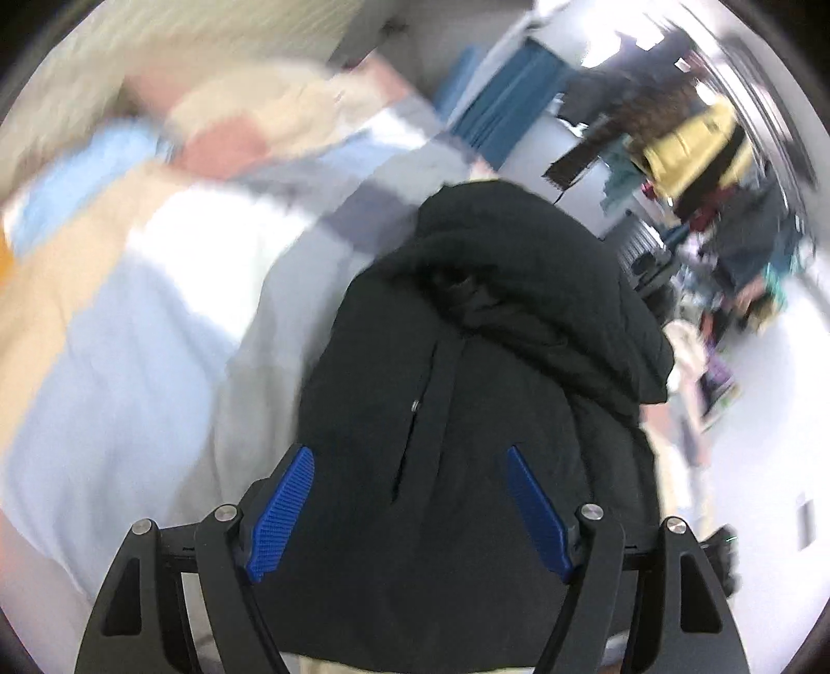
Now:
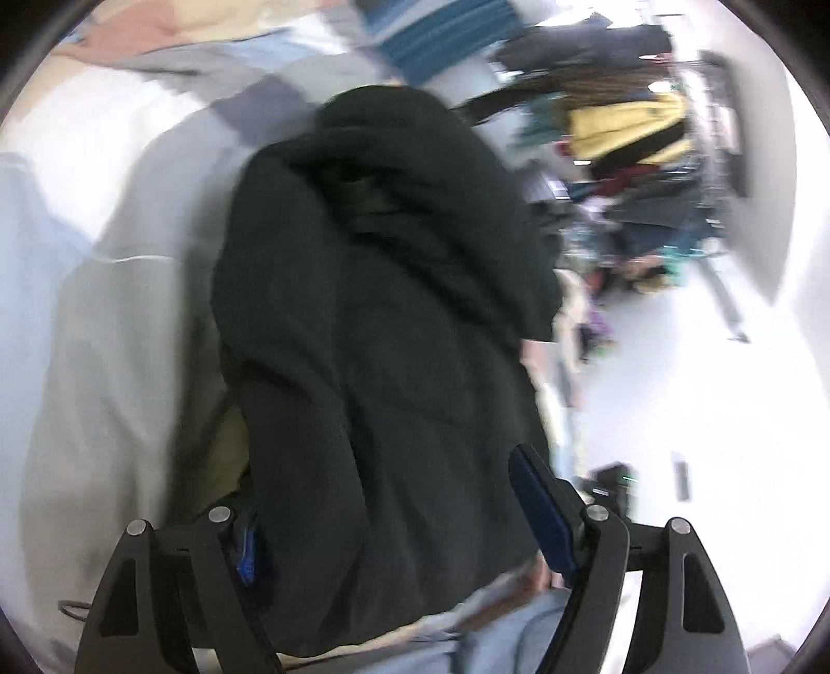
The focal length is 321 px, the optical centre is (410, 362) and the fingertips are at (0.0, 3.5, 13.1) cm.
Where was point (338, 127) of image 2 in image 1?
[433, 235]
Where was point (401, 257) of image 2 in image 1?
[511, 345]
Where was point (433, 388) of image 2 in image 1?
[539, 466]
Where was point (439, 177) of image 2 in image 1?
[528, 265]
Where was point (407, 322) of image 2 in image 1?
[517, 403]
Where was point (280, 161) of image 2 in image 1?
[390, 273]
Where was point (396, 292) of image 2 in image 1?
[506, 377]
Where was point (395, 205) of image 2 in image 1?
[496, 299]
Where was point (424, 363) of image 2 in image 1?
[533, 442]
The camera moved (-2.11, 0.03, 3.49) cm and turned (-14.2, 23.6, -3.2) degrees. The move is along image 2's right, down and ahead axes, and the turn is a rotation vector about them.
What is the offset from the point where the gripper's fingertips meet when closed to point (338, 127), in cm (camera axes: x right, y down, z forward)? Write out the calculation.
Same point in image 1: (433, 235)
Lens distortion: too large to triangulate
Depth: about 22.0 cm
Right of the camera: about -6.3 cm
Down from the camera: about -20.5 cm
Offset = (right, down, depth) - fingertips = (-6.3, -20.5, 22.0) - (0.0, 3.5, 13.1) = (-6.3, -24.0, 8.9) cm
Is that point where the fingertips would close? no
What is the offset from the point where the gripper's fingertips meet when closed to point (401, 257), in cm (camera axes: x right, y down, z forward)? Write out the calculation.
Same point in image 1: (511, 345)
Lens distortion: too large to triangulate
Depth: about 29.9 cm
Right of the camera: about -0.9 cm
Down from the camera: about -10.1 cm
Offset = (right, down, depth) - fingertips = (-0.9, -10.1, 29.9) - (0.0, 3.5, 13.1) = (-0.9, -13.6, 16.8) cm
Is that point where the fingertips would close? no
